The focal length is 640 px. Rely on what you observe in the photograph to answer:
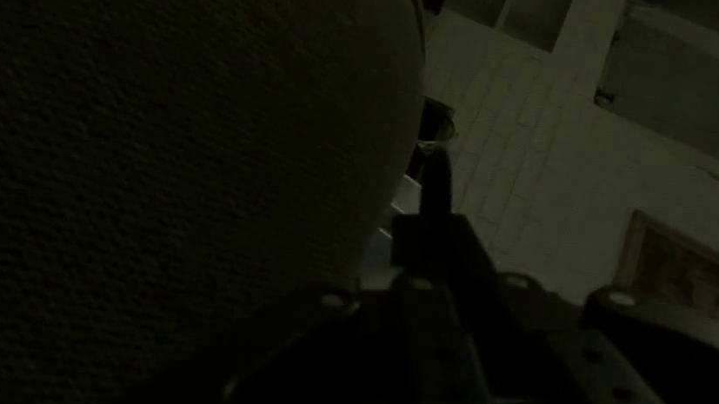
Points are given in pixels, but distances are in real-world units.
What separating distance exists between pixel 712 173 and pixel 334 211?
9.065ft

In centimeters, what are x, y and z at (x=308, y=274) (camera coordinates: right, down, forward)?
(-1.9, 2.6, 23.3)

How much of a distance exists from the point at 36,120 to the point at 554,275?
2.07 m

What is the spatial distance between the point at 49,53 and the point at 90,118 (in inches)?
0.74

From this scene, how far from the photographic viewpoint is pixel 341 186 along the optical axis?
9.63 inches

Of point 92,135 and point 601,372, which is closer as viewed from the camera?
point 601,372

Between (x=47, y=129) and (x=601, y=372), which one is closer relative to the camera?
(x=601, y=372)

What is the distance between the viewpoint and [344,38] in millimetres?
241

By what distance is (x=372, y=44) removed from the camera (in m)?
0.26

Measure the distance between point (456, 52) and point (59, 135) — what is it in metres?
2.33

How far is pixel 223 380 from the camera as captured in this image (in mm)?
97

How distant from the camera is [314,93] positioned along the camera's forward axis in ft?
0.74

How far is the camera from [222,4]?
0.636ft

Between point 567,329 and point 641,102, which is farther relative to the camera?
point 641,102

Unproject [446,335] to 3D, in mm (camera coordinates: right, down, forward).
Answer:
(14, 22, 105)

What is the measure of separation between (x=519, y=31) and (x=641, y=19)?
2.435 feet

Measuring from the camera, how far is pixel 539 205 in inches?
85.75

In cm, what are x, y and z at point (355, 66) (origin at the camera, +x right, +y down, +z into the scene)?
(-0.2, -5.3, 24.6)

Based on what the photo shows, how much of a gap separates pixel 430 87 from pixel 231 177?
2143 millimetres

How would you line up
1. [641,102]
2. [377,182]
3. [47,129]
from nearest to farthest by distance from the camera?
[47,129], [377,182], [641,102]

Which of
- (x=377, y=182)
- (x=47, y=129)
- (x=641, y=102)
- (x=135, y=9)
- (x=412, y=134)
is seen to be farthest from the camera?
(x=641, y=102)

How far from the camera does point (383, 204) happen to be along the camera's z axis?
0.29 meters

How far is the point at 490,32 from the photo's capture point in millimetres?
2457
